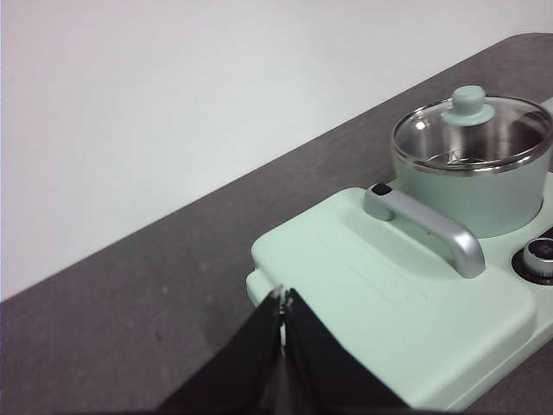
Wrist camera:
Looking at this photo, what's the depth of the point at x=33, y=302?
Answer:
The point at x=33, y=302 sits about 63.6 cm away.
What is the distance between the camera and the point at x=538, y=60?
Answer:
Close to 82.8 cm.
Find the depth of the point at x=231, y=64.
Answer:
It's 68.9 cm away.
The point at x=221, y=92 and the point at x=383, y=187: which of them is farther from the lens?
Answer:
The point at x=221, y=92, it's more distant.
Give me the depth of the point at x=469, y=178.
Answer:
37.5 cm from the camera.
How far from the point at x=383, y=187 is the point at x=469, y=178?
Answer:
I'd say 8.3 cm.
